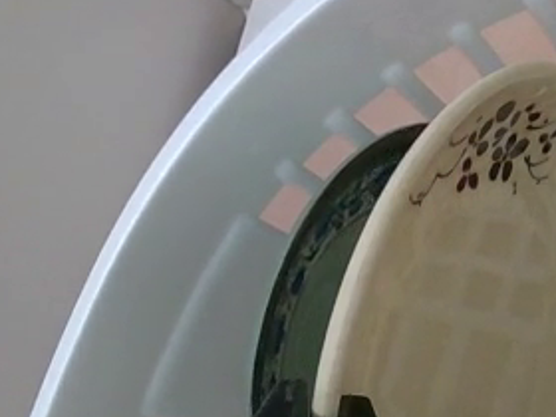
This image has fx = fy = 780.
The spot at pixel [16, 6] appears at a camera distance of forty-five centimetres.
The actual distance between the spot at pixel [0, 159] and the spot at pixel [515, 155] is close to thirty-three centimetres.
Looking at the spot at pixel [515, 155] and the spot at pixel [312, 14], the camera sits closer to the spot at pixel [515, 155].
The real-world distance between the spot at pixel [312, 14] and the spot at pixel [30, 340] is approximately thirty-one centimetres.
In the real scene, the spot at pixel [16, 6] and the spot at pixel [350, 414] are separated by thirty-eight centimetres, point to point.
